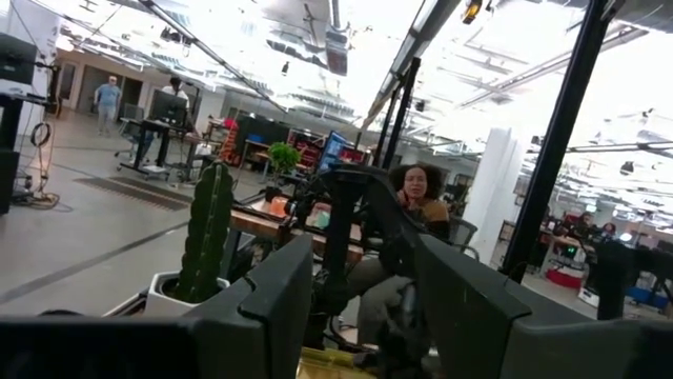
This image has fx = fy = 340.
Query: How far is the spot at pixel (116, 121) from the spot at pixel (443, 156) (feet)? Leave out the unit.
Result: 18.3
Query: Distance between the spot at pixel (149, 79) and the spot at pixel (216, 308) please
(Unit: feet) Leave out the unit.
Result: 22.0
Query: Of the spot at pixel (216, 308) and the spot at pixel (149, 79), which lies nearer to the camera?
Result: spot at pixel (216, 308)
Query: Compute the depth of the spot at pixel (492, 197) in camera coordinates. (Unit: feet) Leave out the unit.
Result: 16.8
Query: I'm wondering how far the spot at pixel (98, 97) is from the spot at pixel (590, 158). (Unit: feet) Leave out the unit.
Result: 26.2
Query: Along the viewing direction, how far away is the spot at pixel (116, 121) (feet)? Leave out the unit.
Result: 18.9
Query: Guess how far the spot at pixel (590, 158) is from the lens. (Unit: feet) Leave out the unit.
Result: 17.0
